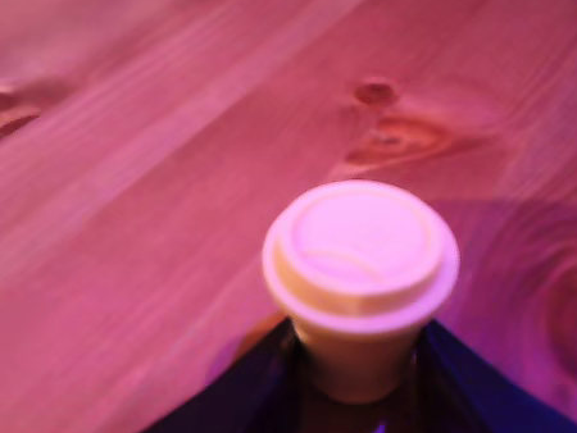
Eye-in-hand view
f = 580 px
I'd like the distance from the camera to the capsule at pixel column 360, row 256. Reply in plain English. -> Roughly 10.0 cm.
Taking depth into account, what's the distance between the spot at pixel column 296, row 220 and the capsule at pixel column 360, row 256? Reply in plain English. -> 1.4 cm or so.
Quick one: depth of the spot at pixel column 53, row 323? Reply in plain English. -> Somewhere near 14.1 cm.
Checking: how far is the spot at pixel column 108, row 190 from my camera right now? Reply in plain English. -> About 17.0 cm.
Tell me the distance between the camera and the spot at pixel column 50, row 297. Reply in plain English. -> Maybe 14.6 cm.
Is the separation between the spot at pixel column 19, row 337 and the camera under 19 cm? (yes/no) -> yes
